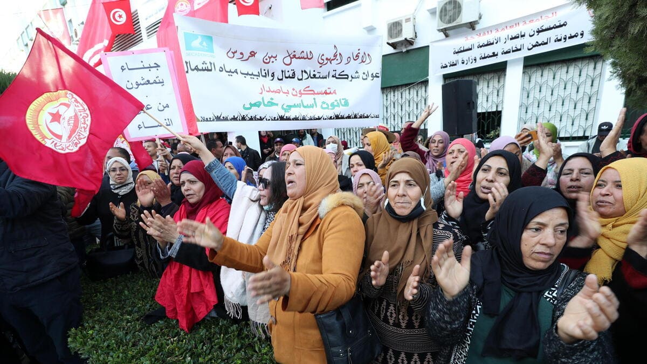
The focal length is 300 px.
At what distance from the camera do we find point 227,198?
9.29ft

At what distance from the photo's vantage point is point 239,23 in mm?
9219

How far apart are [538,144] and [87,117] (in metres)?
4.10

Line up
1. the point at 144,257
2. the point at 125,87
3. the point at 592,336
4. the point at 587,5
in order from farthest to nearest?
1. the point at 125,87
2. the point at 144,257
3. the point at 587,5
4. the point at 592,336

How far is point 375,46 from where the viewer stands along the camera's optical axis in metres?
4.27

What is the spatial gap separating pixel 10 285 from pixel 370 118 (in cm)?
408

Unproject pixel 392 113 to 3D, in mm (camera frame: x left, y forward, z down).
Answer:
(-2015, 8672, -1991)

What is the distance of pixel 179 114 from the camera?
3793mm

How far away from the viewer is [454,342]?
1374mm

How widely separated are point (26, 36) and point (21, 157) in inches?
882

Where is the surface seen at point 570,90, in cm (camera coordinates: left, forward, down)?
(-489, 590, -180)

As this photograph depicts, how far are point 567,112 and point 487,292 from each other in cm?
660

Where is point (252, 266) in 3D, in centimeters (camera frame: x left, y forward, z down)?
(39, 163, 46)

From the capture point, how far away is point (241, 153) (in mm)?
6875

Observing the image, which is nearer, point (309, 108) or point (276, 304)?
point (276, 304)

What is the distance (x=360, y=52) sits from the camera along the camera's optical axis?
4.21 m

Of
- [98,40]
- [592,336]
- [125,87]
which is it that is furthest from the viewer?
[98,40]

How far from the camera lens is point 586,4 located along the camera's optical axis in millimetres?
2186

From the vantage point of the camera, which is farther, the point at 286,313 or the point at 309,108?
the point at 309,108

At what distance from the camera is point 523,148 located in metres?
5.30

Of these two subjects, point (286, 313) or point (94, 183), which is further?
point (94, 183)

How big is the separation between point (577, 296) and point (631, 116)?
647cm

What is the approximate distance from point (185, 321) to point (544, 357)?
91.9 inches
